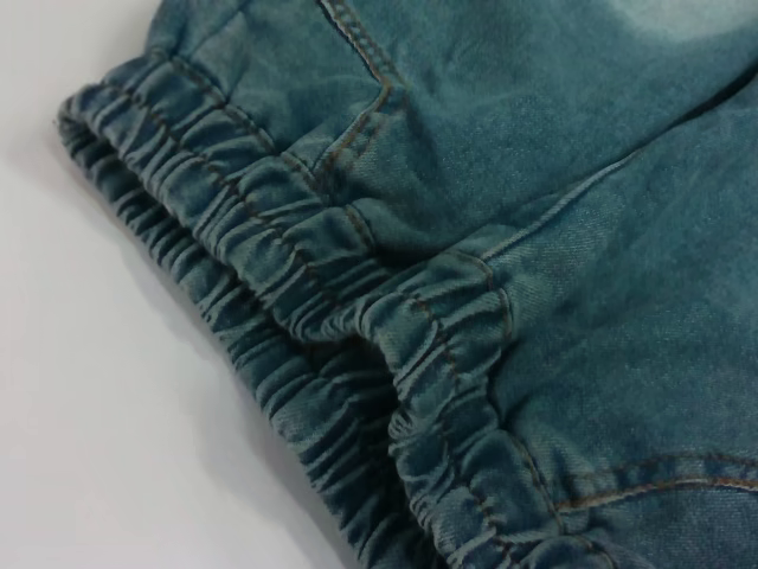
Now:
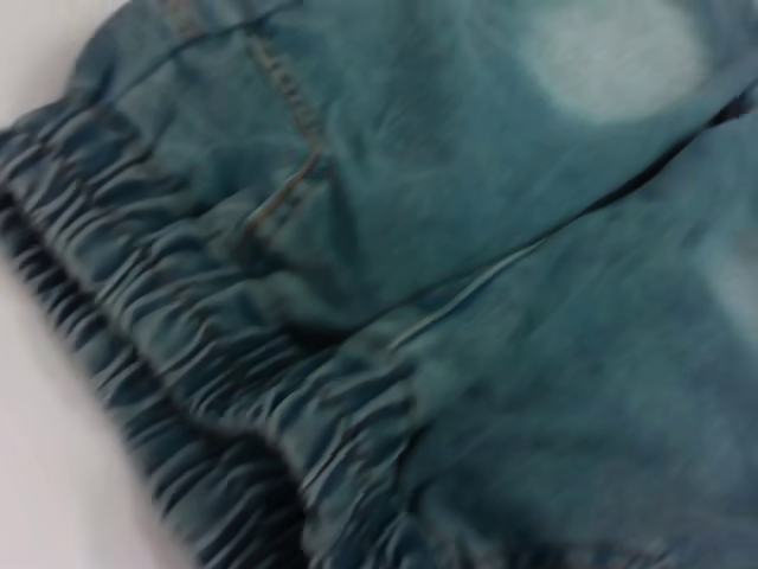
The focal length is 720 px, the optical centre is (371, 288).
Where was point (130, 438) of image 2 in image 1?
[236, 357]
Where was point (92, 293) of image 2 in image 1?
[188, 227]
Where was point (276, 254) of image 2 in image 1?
[358, 181]
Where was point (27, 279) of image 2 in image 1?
[127, 221]
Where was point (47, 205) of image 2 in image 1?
[139, 150]
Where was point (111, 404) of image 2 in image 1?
[216, 328]
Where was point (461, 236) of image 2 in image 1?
[543, 153]
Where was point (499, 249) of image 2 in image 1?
[584, 163]
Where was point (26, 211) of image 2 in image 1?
[121, 156]
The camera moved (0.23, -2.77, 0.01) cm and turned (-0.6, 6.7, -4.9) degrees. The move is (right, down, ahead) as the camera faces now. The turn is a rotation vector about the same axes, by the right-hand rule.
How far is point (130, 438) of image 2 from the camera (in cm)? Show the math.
In image 1: (236, 357)
Lens distortion: small
Without the rotation = (236, 357) rotated by (0.6, -6.7, 4.9) degrees = (141, 336)
Disparity in y = 336 - 438 = -102 px
Pixels from centre = 336 - 288 = 48 px
Depth = (focal length * move down - pixels from centre * move ahead) / disparity = (720 * (-2.77) - 48 * 0.01) / (-102) = (-1994.4 - 0.48) / (-102) = -1994.88 / (-102) = 19.6 cm
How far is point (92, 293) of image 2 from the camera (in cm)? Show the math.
In image 1: (188, 227)
Lens distortion: small
Without the rotation = (188, 227) rotated by (0.6, -6.7, 4.9) degrees = (102, 197)
Disparity in y = 197 - 293 = -96 px
Pixels from centre = 197 - 288 = -91 px
Depth = (focal length * move down - pixels from centre * move ahead) / disparity = (720 * (-2.77) - (-91) * 0.01) / (-96) = (-1994.4 - (-0.91)) / (-96) = -1993.49 / (-96) = 20.8 cm
